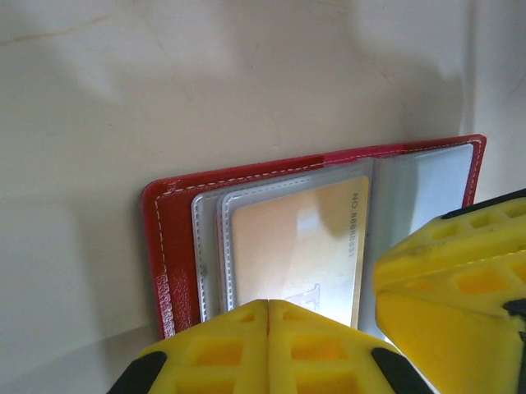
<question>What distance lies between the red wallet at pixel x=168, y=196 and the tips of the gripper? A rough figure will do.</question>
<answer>around 4 centimetres</answer>
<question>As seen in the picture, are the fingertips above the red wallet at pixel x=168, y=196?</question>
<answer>no</answer>
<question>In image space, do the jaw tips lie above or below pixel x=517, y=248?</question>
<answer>below</answer>
